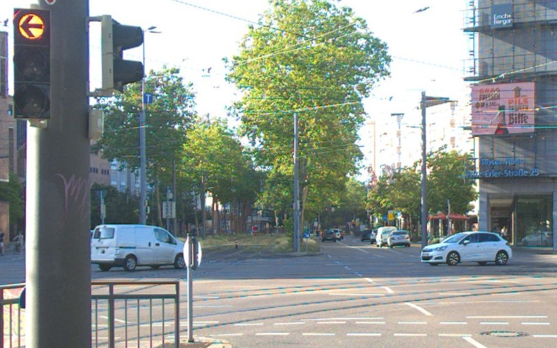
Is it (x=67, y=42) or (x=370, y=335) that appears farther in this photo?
(x=370, y=335)

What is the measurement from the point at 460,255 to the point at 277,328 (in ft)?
87.9

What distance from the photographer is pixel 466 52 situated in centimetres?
6348

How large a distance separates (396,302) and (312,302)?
6.47 ft

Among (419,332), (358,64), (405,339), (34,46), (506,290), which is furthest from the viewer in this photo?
(358,64)

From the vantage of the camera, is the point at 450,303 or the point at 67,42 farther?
the point at 450,303

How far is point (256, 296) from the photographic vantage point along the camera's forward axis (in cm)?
2275

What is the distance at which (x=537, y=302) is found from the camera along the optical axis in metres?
19.2

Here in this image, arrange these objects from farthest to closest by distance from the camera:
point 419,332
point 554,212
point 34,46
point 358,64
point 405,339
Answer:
point 358,64
point 554,212
point 419,332
point 405,339
point 34,46

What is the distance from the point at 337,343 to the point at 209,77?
55.1 ft

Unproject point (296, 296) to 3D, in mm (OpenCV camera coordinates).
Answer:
(419, 2780, 22136)

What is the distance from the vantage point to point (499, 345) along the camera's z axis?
1244 cm

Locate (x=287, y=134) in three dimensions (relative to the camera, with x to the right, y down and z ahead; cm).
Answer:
(75, -278, 6895)

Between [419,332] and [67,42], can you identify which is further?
[419,332]

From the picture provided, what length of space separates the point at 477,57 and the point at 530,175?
8.62 m

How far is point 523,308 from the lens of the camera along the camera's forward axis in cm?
1813

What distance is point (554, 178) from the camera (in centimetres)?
6124

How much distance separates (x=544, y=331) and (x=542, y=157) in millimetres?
49739

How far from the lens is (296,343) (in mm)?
12860

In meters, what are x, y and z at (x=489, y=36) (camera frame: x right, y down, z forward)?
(14.64, -9.14, 64.03)

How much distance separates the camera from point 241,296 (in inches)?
909

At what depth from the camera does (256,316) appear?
17396 millimetres

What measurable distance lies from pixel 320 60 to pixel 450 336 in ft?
175
